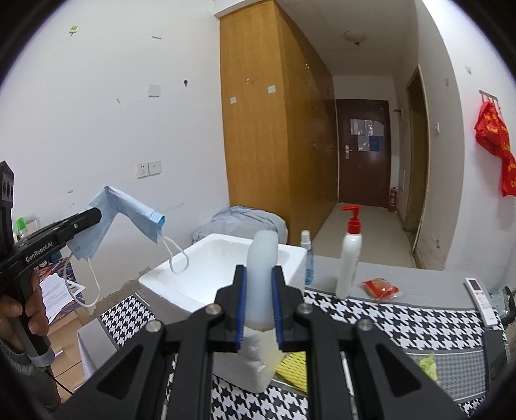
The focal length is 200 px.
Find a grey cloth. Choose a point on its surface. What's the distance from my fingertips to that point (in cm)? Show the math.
Where the fingertips would meet: pixel (260, 274), depth ≈ 12.9 cm
Grey cloth: pixel (237, 220), depth ≈ 153.9 cm
Forward = object depth − fingertip depth = 153.9 − 12.9 = 141.0 cm
Right of the fingertips ≈ -16.5 cm
Down from the fingertips ≈ -2.9 cm
Total distance = √(forward² + right² + down²) = √(141.0² + (-16.5)² + (-2.9)²) = 142.0 cm
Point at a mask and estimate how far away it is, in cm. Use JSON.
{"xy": [112, 202], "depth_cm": 19.3}
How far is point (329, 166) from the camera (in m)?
2.783
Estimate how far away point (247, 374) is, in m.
0.178
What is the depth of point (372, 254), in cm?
185.3
